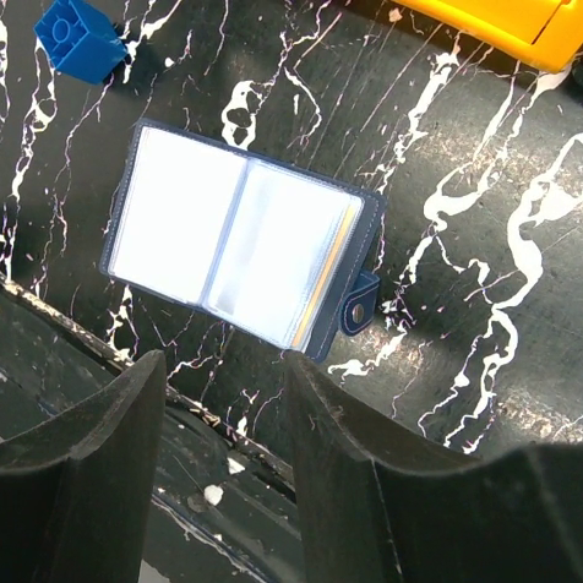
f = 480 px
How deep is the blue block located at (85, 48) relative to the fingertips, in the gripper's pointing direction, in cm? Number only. 21.7
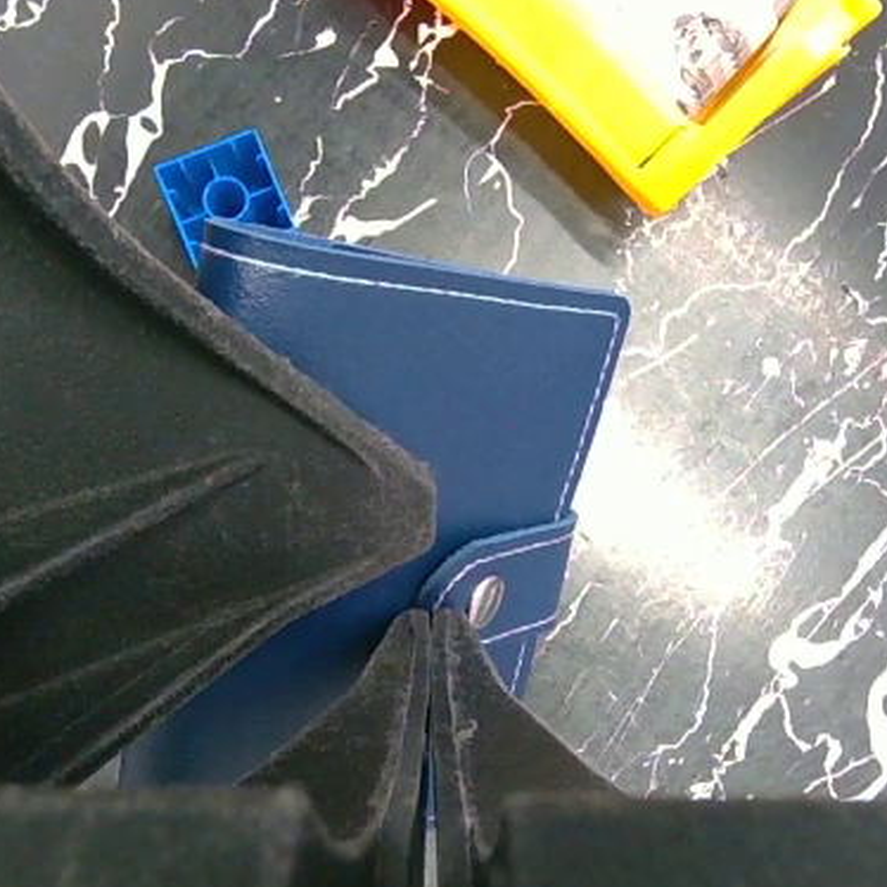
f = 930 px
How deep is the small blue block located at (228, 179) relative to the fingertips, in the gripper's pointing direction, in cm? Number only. 16.7
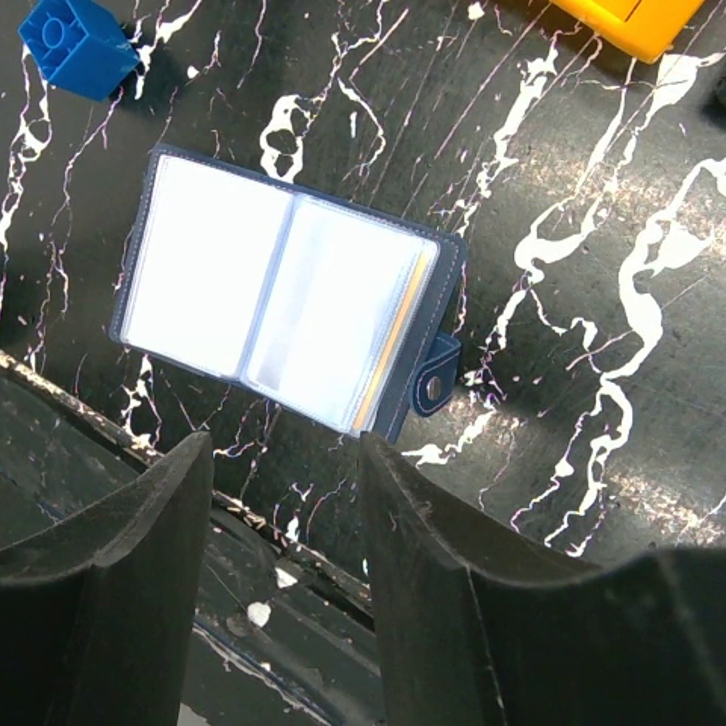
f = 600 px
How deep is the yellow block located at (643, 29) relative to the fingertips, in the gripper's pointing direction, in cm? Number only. 12.5
